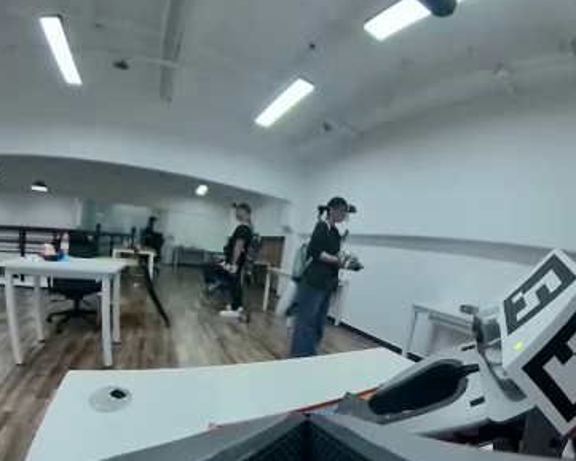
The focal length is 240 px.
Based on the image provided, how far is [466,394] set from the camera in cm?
10.8

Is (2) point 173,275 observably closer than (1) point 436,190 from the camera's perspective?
No

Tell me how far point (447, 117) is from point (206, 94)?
3.514 m

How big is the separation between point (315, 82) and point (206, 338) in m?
3.481

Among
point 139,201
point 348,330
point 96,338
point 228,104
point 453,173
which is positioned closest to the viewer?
point 96,338

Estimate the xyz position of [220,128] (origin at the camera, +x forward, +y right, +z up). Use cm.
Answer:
(441.4, -120.7, 188.7)

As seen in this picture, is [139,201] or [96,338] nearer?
[96,338]

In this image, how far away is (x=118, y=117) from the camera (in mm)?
3601

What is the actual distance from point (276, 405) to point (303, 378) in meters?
0.114

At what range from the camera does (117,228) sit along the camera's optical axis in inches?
197.10

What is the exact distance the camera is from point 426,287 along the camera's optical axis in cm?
249.7

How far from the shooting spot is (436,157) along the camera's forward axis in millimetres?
2629

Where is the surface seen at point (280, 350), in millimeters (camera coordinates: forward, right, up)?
(2298, -96, -1236)

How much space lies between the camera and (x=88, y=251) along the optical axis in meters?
2.416

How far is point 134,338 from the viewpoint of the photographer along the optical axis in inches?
75.95

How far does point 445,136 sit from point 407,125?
63.8 cm

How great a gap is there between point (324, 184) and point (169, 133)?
9.297 feet

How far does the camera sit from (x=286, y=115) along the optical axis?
412.6cm

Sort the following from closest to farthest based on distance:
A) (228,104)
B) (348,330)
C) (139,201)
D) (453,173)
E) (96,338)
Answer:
(96,338), (453,173), (348,330), (228,104), (139,201)

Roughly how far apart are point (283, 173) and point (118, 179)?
3585 millimetres

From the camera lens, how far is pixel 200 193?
5821mm

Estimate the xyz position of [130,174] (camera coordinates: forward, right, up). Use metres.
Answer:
(5.026, -3.458, 1.375)

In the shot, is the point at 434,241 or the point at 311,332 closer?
the point at 311,332
